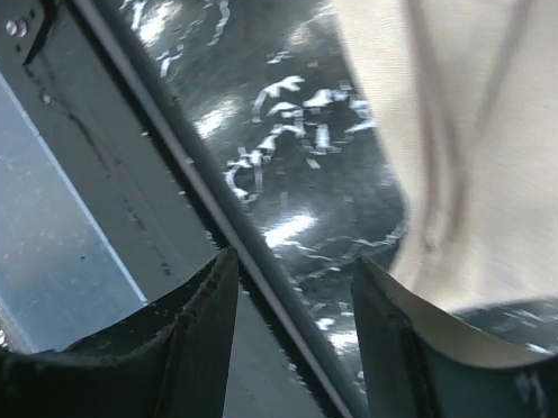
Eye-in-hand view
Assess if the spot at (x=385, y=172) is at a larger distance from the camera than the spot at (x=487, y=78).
yep

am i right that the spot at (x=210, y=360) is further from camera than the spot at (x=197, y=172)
nope

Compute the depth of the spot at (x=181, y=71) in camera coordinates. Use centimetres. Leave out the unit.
27.1

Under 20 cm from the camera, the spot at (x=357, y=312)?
yep

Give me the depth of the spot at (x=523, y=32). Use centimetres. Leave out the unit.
16.4

